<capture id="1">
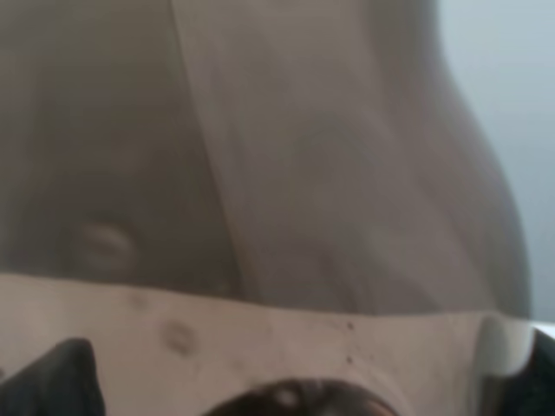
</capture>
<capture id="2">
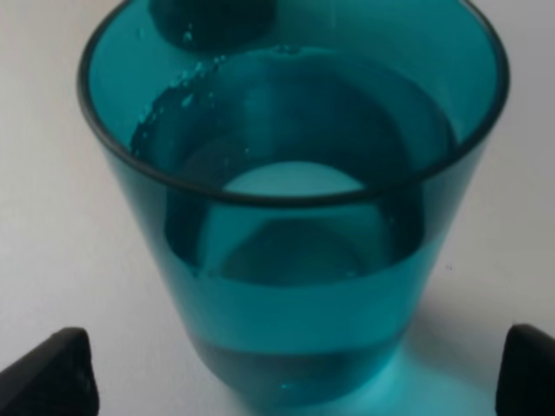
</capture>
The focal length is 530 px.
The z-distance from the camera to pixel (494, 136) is 0.218 m.
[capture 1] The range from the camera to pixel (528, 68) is 0.315 m.
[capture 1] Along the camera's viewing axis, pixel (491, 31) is 0.318 m out.
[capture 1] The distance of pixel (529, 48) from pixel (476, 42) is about 0.030 m.
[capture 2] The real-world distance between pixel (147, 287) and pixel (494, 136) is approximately 0.149 m.
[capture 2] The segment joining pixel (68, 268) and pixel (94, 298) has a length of 0.016 m.
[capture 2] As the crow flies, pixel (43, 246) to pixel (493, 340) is 0.156 m.
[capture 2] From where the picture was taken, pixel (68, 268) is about 0.185 m away.
